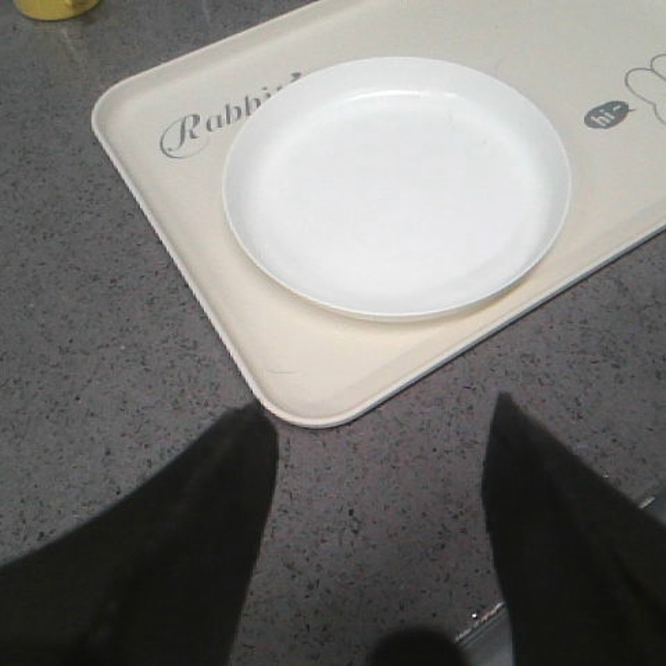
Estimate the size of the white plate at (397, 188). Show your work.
Physical size ~ 18.2 cm
Edges: (224, 188), (569, 188)
Size in pixels = 569 - 224 = 345 px
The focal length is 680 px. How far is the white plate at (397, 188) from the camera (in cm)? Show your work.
Depth = focal length * physical size / size in pixels = 680 * 18.2 / 345 = 35.9 cm
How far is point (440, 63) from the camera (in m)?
0.414
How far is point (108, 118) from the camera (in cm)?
40.7
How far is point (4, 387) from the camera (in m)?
0.320
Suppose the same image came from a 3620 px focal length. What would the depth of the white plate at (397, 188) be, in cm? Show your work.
Depth = focal length * physical size / size in pixels = 3620 * 18.2 / 345 = 191.0 cm
